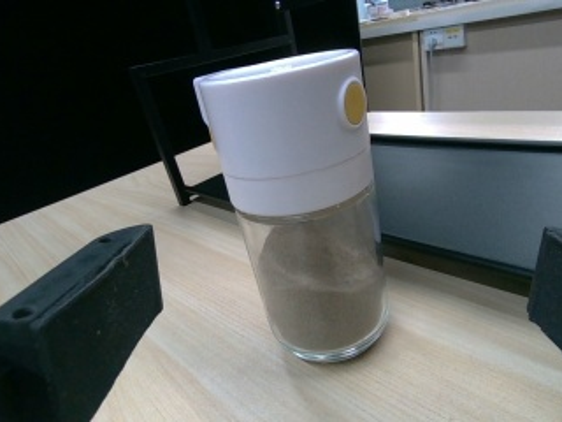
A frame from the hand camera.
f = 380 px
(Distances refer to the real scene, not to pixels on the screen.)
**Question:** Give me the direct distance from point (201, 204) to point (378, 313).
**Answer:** About 0.276 m.

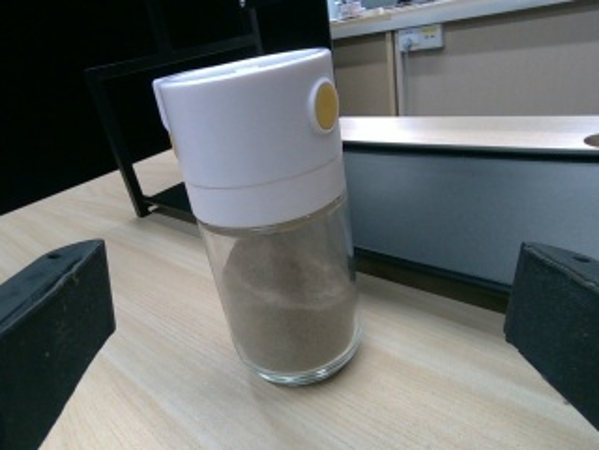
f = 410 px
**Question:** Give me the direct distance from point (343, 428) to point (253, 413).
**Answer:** About 0.040 m.

